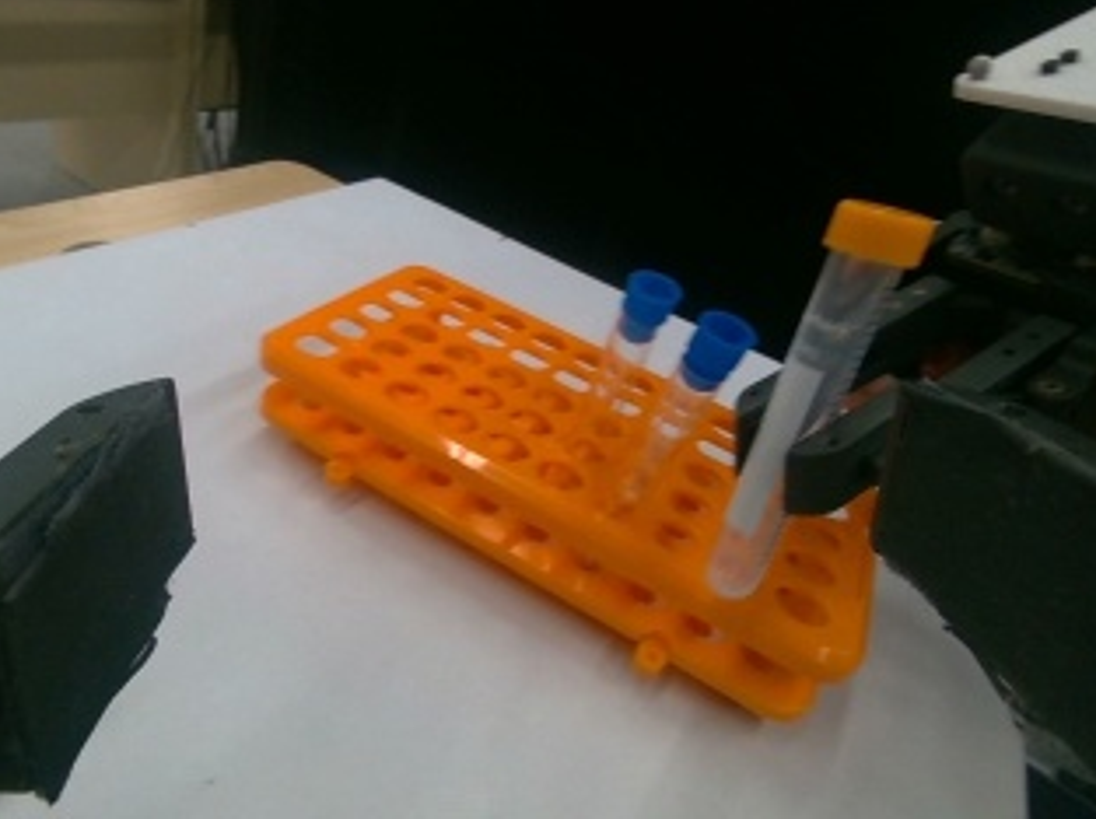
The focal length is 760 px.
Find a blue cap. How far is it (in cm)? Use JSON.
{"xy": [723, 341], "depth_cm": 21.0}
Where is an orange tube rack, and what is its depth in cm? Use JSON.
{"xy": [428, 390], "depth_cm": 30.3}
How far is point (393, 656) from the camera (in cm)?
25.6
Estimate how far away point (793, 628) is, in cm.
23.7
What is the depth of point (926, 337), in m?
0.238
